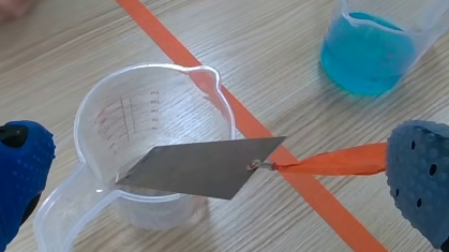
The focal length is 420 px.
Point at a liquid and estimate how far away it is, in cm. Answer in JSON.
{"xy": [365, 58], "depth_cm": 33.1}
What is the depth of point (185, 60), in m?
0.392
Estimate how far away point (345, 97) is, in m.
0.374
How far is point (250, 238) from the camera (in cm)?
29.6
